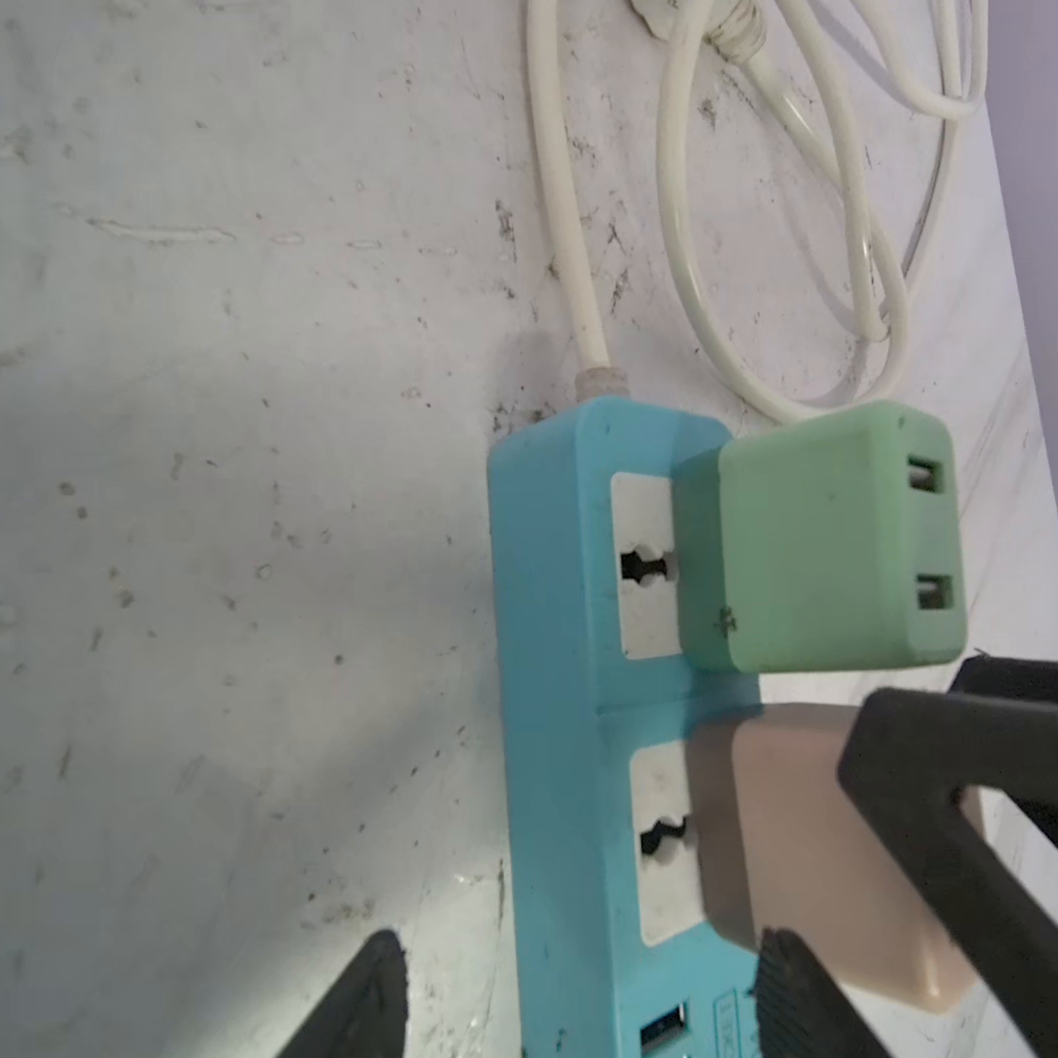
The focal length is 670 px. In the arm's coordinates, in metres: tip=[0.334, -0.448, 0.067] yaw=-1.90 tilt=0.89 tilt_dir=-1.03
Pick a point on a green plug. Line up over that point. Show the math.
Green plug: pixel (819, 537)
Spot straight below the gripper: (432, 903)
Error right in the image ≈ 0.033 m
Error up in the image ≈ 0.060 m
Image right, in the arm's axes = (cos(yaw), sin(yaw)) = (cos(-1.90), sin(-1.90)) = (-0.323, -0.946)
Image up, in the arm's axes = (-sin(yaw), cos(yaw)) = (0.946, -0.323)
Move = error right * image right + error up * image up = 0.033 * (-0.323, -0.946) + 0.060 * (0.946, -0.323) = (0.046, -0.051) m
New position = tip + move = (0.334, -0.448) + (0.046, -0.051) = (0.380, -0.499) m
Distance to move = sqrt(0.046^2 + (-0.051)^2) = 0.069 m
Lined up before moving (within 0.02 m)? 0.069 >= 0.02, so no
